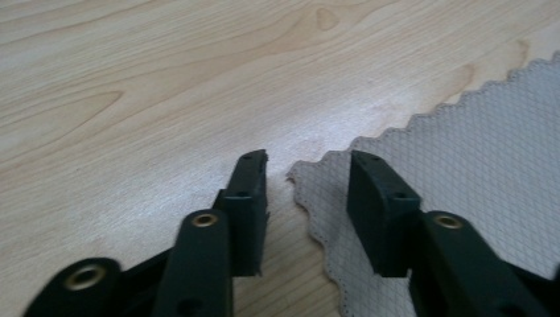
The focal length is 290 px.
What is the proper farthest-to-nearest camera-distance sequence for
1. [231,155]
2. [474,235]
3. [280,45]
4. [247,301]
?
[280,45] → [231,155] → [247,301] → [474,235]

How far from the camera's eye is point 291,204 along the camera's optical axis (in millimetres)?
111

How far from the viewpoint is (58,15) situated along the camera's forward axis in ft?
0.480

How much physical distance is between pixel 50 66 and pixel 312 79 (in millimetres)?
123

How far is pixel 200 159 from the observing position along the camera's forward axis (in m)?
0.118

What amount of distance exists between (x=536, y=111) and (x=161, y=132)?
0.165 m

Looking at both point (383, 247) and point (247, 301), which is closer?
point (383, 247)

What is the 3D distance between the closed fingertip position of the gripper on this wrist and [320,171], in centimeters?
0.7

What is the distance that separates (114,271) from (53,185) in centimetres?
8.0

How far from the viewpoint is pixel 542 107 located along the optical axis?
12.8 cm

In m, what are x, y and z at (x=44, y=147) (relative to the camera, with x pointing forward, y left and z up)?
(0.119, 0.099, 0.005)

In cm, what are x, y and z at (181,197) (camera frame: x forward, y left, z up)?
(11.2, 3.8, -1.5)

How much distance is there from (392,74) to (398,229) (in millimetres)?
88

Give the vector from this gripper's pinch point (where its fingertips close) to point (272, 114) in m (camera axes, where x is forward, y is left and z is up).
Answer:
(0.012, 0.013, 0.027)

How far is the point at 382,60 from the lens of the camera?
13.7 cm

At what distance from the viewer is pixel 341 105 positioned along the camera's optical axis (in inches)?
5.03

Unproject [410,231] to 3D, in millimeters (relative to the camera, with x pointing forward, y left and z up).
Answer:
(71, -32, -18)

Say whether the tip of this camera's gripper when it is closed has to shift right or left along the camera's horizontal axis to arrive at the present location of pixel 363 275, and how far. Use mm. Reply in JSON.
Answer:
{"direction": "right", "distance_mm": 20}

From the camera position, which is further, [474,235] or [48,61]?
[48,61]

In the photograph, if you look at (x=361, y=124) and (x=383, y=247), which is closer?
(x=383, y=247)

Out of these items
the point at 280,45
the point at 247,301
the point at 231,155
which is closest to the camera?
the point at 247,301

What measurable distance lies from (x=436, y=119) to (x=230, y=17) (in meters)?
0.111

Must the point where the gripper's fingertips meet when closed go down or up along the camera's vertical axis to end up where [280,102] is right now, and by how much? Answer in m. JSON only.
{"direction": "up", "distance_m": 0.033}

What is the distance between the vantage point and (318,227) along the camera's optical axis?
108 mm

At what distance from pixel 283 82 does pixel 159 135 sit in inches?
2.34

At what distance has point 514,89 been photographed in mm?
131

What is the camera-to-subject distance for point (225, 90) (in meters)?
0.130
